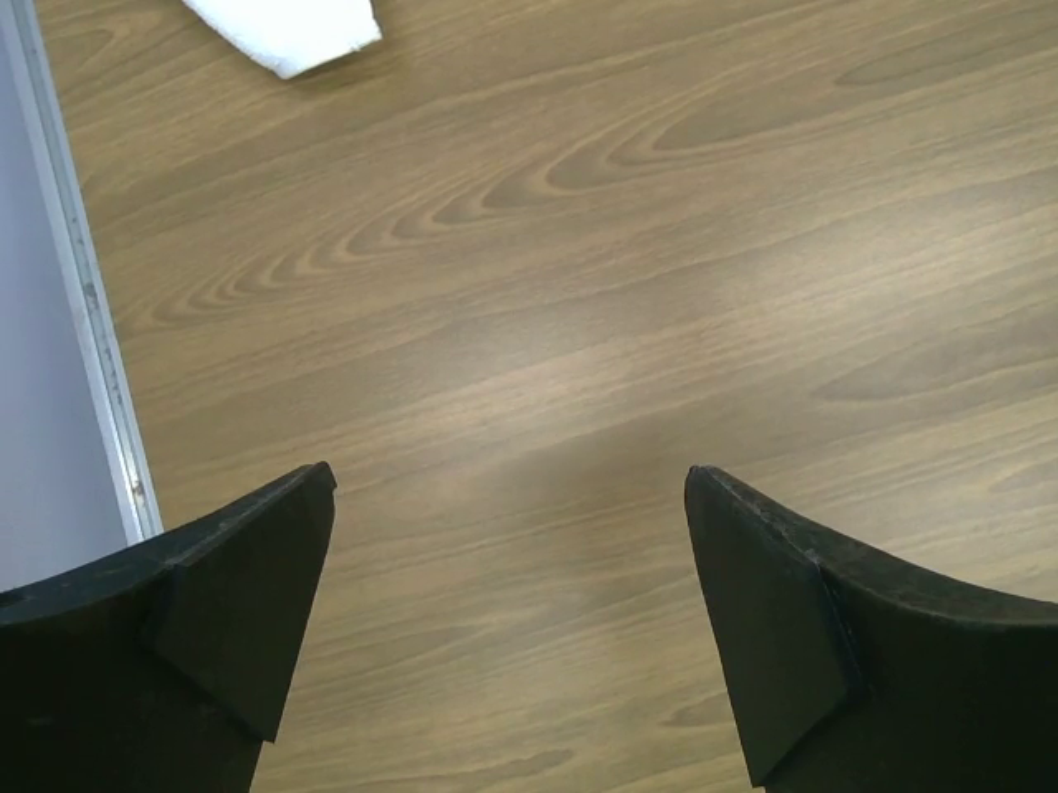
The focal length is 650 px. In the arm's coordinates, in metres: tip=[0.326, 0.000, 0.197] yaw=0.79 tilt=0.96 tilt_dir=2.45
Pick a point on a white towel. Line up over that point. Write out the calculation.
White towel: at (291, 37)
Spot straight below the gripper: (567, 459)
Offset right in the picture: about -0.132 m
Offset up in the picture: about 0.211 m
Picture right, in the arm's axes = (cos(yaw), sin(yaw)) = (cos(0.79), sin(0.79)) = (0.704, 0.710)
Picture up, in the arm's axes = (-sin(yaw), cos(yaw)) = (-0.710, 0.704)
Move = offset right * picture right + offset up * picture up = -0.132 * (0.704, 0.710) + 0.211 * (-0.710, 0.704) = (-0.243, 0.055) m
New position = tip + move = (0.326, 0.000) + (-0.243, 0.055) = (0.083, 0.055) m
Length of the move = sqrt((-0.243)^2 + 0.055^2) = 0.249 m
Lined up already (within 0.02 m)? 0.249 >= 0.02, so no
